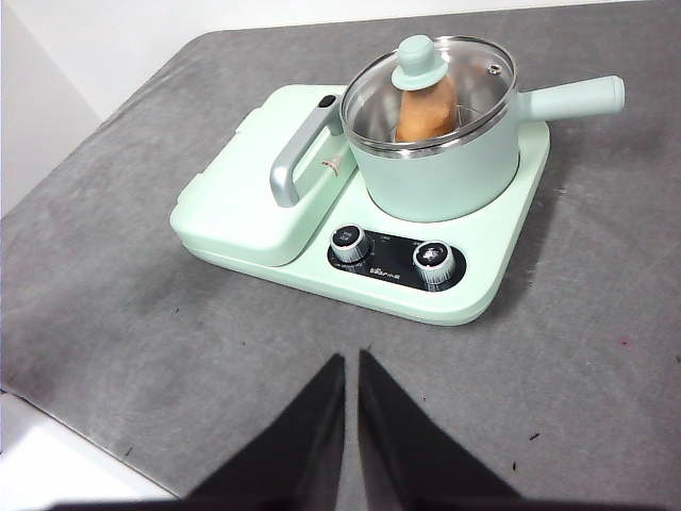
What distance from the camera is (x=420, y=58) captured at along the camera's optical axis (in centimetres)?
39.0

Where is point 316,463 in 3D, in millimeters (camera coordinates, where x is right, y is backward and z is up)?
(-5, -79, -34)

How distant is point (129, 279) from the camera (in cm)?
61.7

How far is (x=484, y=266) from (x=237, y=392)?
259mm

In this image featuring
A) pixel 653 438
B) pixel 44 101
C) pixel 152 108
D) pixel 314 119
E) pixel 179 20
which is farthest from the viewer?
pixel 44 101

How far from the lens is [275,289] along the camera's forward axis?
0.53 meters

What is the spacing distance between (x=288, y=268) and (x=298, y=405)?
0.38 meters

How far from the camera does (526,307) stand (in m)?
0.43

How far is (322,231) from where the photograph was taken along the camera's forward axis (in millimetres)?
483

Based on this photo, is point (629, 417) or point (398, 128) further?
point (398, 128)

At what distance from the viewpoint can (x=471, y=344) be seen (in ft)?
1.38

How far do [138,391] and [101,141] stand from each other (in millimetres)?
576

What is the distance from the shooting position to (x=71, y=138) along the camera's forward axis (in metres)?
1.52

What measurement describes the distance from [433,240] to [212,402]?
0.26 metres

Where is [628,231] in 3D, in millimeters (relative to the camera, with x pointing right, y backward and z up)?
(257, -443, 20)

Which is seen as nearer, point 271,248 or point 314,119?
point 271,248

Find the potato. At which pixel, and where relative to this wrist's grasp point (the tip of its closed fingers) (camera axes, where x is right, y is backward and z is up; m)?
(424, 112), offset (0.065, -0.300, 0.154)

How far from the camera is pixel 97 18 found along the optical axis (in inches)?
47.40
